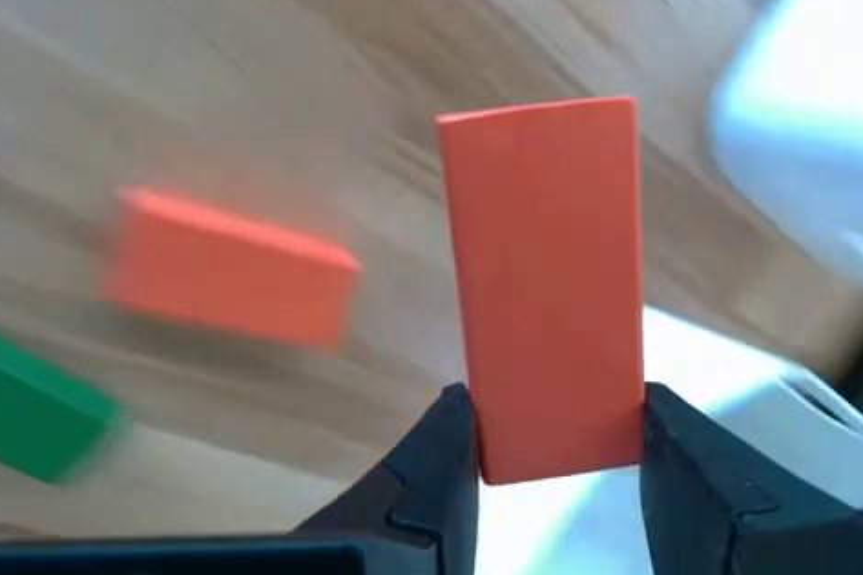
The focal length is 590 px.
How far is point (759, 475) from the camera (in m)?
0.071
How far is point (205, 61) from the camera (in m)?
0.155
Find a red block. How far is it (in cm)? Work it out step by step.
Position in the image: (542, 280)
Edges: (535, 105), (580, 471)
Size in pixels = sqrt((580 - 535)^2 + (471 - 105)^2) = 369 px
Real size: about 5.9 cm
Distance from the camera = focal length * real size / size in pixels = 590 * 5.9 / 369 = 9.4 cm
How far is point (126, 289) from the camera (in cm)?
15.6
